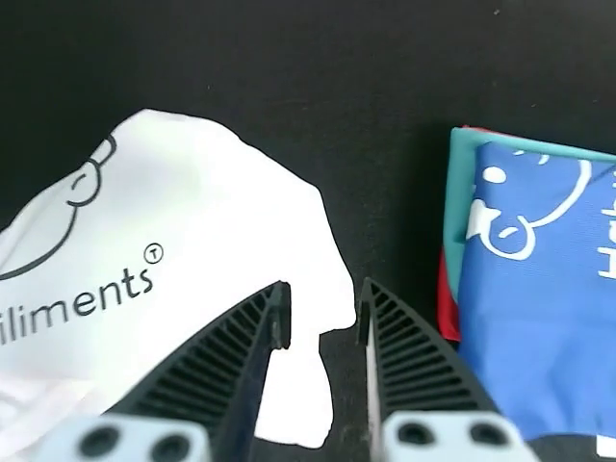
Compute the depth of the folded blue shirt near (539, 289) in camera coordinates. In centimetres, please. Just the number.

23.3

The surface at (210, 84) is how far from the camera (centimetres)? Just the number.

32.1

What's the range from the camera to the surface at (526, 268) (centimetres)? Just the number.

23.4

